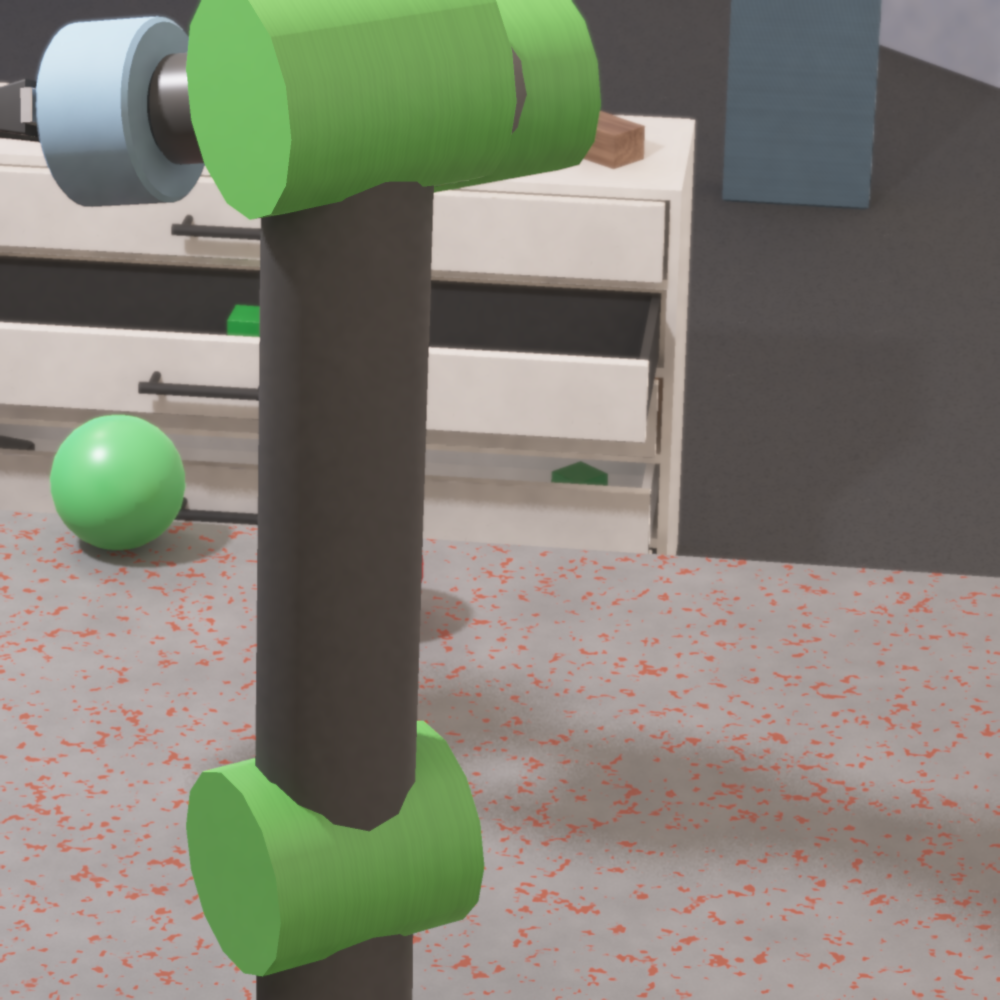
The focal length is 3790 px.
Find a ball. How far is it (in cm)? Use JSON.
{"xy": [117, 482], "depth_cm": 204.9}
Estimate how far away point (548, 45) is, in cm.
161.4
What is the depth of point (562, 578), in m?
2.07
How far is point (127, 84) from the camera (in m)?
1.66
